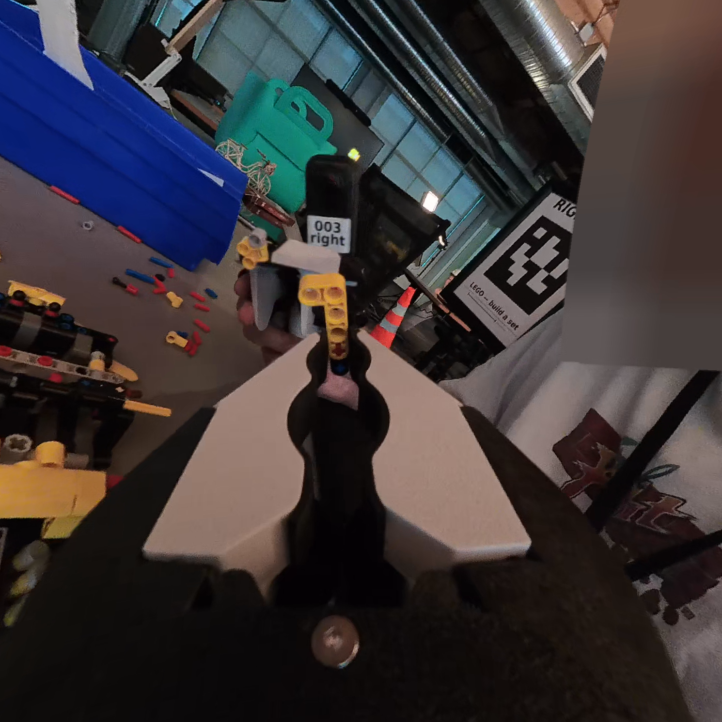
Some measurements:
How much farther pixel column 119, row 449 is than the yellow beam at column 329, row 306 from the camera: 3.0 inches.
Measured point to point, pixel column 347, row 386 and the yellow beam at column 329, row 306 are 9.3 inches apart.
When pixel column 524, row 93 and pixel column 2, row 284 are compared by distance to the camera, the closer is pixel column 2, row 284.
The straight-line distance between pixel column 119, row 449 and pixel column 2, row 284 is 5.5 inches.
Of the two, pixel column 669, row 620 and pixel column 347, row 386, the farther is pixel column 347, row 386.
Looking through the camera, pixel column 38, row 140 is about 13.8 inches away.
